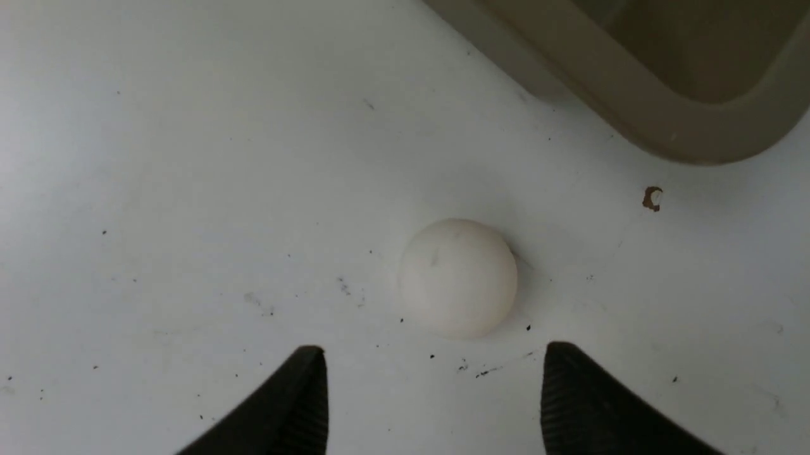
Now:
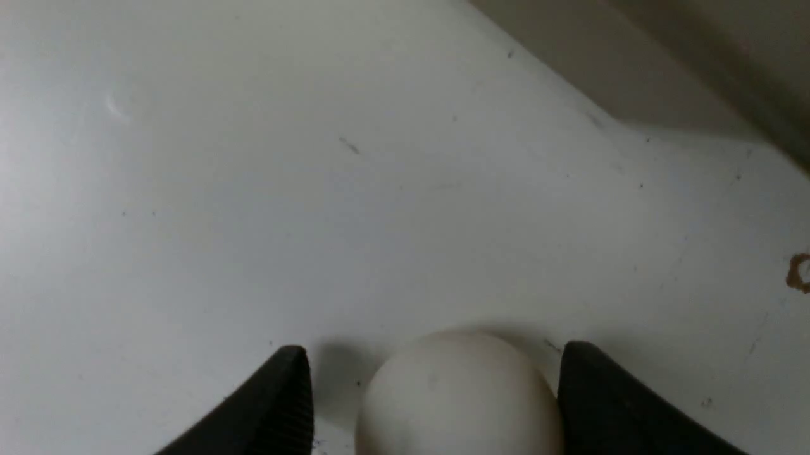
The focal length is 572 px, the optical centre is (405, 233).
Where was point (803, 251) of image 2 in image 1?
[653, 185]
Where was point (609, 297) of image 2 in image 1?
[528, 207]
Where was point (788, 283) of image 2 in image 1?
[644, 205]
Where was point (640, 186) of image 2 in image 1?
[548, 138]
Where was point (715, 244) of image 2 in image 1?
[596, 178]
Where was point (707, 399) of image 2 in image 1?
[590, 276]
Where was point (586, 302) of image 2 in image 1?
[513, 209]
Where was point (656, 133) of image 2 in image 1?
[558, 105]
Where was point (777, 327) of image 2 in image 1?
[636, 233]
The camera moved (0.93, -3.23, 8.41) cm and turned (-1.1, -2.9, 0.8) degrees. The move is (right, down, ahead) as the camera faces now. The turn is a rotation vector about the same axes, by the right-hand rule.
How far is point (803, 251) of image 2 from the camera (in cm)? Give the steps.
Same point in image 1: (653, 185)
Lens distortion: small
Corrected for the turn = (653, 185) rotated by (1.1, 2.9, -0.8) degrees = (688, 169)
Parallax in x = 688 - 803 = -115 px
Pixels from centre = 688 - 405 = 283 px
Depth = (focal length · move right - pixels from centre · move ahead) / parallax = (572 · 0.93 - 283 · 8.41) / (-115) = (531.96 - 2380.03) / (-115) = -1848.07 / (-115) = 16.1 cm
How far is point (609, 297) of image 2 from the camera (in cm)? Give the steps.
Same point in image 1: (528, 207)
Lens distortion: small
Corrected for the turn = (528, 207) rotated by (1.1, 2.9, -0.8) degrees = (558, 194)
Parallax in y = 194 - 297 = -103 px
Pixels from centre = 194 - 233 = -39 px
Depth = (focal length · move down - pixels from centre · move ahead) / parallax = (572 · (-3.23) - (-39) · 8.41) / (-103) = (-1847.56 - (-327.99)) / (-103) = -1519.57 / (-103) = 14.8 cm
